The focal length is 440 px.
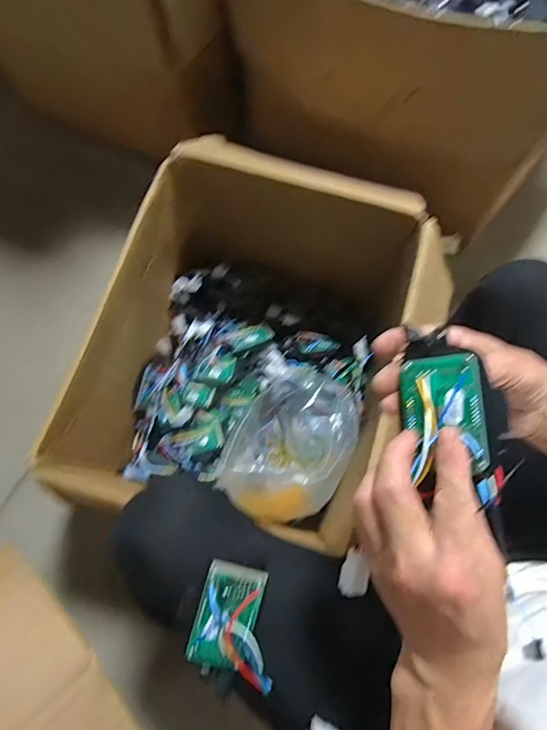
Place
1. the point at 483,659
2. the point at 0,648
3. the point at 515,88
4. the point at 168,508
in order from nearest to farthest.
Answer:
the point at 483,659 → the point at 168,508 → the point at 0,648 → the point at 515,88

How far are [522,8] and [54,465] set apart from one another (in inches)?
36.47

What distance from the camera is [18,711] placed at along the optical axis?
1.793 ft

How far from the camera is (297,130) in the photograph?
2.768 feet

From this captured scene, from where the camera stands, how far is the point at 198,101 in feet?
3.67

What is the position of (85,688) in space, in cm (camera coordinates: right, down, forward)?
(-26.0, 44.8, 60.7)

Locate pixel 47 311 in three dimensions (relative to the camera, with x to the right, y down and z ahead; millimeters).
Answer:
(-579, -136, 1124)

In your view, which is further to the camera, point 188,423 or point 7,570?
point 188,423

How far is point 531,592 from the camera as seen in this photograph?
385 millimetres

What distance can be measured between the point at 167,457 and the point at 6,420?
0.51 metres

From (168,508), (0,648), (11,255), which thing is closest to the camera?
(168,508)

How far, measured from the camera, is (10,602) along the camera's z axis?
614mm

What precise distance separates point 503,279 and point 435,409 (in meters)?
0.27

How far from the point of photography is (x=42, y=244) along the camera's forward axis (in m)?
1.11

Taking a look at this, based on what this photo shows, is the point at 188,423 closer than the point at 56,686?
No

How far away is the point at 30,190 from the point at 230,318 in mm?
637

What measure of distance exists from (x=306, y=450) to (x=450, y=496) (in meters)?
0.53

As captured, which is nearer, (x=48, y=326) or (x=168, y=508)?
(x=168, y=508)

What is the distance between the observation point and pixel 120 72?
3.537 feet

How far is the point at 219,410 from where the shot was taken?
821 millimetres

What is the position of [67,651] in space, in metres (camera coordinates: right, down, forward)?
(-0.293, 0.407, 0.624)

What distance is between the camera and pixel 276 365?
2.739 feet

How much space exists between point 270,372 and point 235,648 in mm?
510
